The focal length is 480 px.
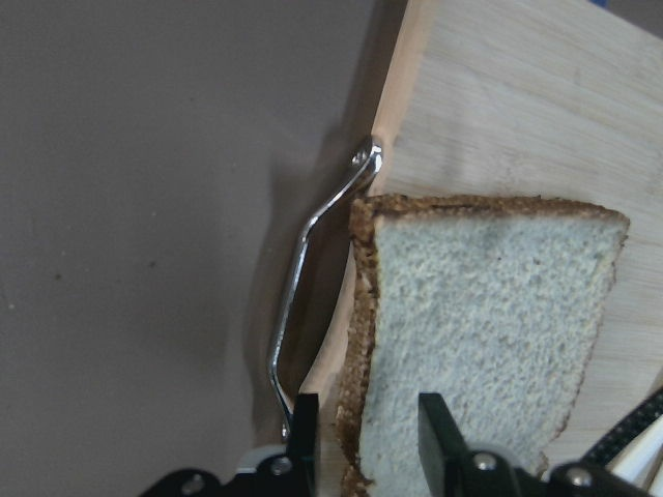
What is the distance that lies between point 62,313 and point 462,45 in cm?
14.8

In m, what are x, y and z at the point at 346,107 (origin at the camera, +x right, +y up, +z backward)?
(0.004, 0.046, -0.157)

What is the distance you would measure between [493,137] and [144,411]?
0.499 ft

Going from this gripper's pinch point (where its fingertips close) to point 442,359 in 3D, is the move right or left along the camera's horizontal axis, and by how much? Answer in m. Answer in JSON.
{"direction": "right", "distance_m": 0.026}

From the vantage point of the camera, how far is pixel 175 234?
0.152 metres

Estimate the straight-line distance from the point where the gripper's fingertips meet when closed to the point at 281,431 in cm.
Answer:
4.4

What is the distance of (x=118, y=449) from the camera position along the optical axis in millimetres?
169

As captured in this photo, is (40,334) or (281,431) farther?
(281,431)

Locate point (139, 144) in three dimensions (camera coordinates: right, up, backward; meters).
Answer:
(-0.056, 0.030, -0.140)

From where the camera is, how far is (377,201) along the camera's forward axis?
0.488 feet

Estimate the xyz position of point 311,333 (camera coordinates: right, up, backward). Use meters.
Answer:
(-0.008, -0.032, -0.180)

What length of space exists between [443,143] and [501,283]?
0.051 m

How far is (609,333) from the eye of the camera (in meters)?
0.214

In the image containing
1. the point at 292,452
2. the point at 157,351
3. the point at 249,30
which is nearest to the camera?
the point at 292,452

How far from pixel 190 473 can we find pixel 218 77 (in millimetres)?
106

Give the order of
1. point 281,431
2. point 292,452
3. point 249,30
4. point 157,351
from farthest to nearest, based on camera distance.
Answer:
1. point 281,431
2. point 157,351
3. point 249,30
4. point 292,452

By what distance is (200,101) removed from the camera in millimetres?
142

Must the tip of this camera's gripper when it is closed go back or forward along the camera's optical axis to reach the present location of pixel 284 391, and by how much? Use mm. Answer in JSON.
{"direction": "forward", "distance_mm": 21}

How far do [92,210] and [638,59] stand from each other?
192mm

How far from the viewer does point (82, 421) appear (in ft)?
0.528

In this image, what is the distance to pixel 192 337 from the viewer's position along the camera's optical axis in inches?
6.48

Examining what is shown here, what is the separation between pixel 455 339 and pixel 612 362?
10.7 centimetres

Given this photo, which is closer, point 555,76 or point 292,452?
point 292,452

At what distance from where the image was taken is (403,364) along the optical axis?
6.30 inches

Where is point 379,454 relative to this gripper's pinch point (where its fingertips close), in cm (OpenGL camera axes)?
(0.4, -1.4, -0.8)

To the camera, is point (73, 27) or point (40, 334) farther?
point (40, 334)

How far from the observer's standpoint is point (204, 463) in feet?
0.598
